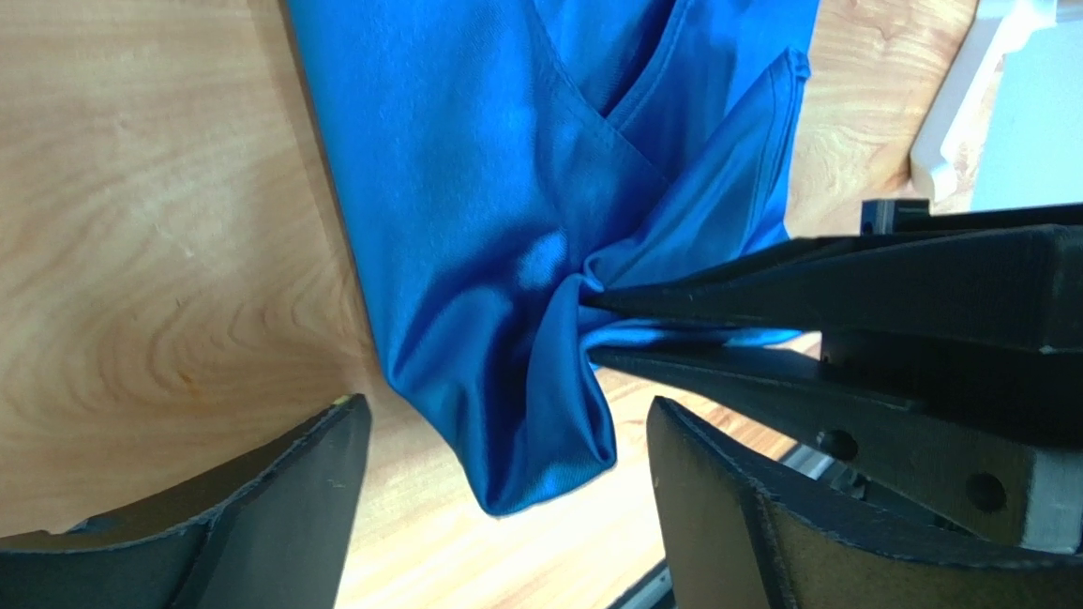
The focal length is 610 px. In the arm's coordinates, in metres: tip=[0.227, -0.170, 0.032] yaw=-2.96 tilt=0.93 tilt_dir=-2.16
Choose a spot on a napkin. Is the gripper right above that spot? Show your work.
Napkin: at (493, 246)
Spot straight below the gripper: (474, 400)
Offset right in the image ~ 0.014 m
Offset up in the image ~ 0.037 m
Image right, in the arm's axes = (cos(yaw), sin(yaw)) = (cos(-2.96), sin(-2.96)) = (-0.984, -0.181)
Image up, in the arm's axes = (-sin(yaw), cos(yaw)) = (0.181, -0.984)
Move = offset right * image right + offset up * image up = 0.014 * (-0.984, -0.181) + 0.037 * (0.181, -0.984) = (-0.007, -0.039) m
Goal = tip + move = (0.227, -0.170) + (-0.007, -0.039) = (0.220, -0.209) m
Length of the move = sqrt((-0.007)**2 + (-0.039)**2) = 0.040 m
Lined up (within 0.02 m)? 0.040 >= 0.02, so no
